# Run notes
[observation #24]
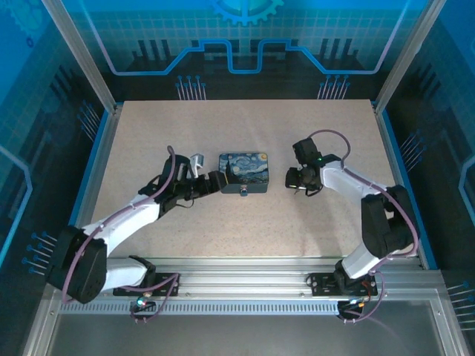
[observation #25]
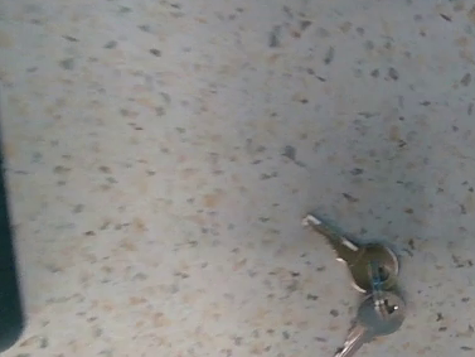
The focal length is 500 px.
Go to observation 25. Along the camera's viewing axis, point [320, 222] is 13.8cm out.
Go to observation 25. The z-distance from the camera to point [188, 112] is 14.7cm.
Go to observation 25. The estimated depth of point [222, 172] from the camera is 14.5cm.
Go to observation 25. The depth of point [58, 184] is 15.9cm.
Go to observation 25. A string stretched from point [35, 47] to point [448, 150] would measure 12.4cm.
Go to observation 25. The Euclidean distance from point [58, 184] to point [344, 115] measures 9.0cm.
